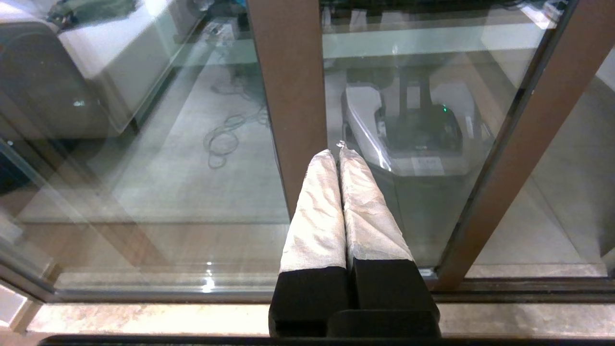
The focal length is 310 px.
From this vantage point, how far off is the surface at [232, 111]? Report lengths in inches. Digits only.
22.0
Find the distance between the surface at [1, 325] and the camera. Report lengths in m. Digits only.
1.035
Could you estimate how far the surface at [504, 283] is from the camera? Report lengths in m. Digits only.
1.021
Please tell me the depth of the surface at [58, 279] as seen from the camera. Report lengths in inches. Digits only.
45.1
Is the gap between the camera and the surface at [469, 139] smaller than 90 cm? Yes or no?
yes
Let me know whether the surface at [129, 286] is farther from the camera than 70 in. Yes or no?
no
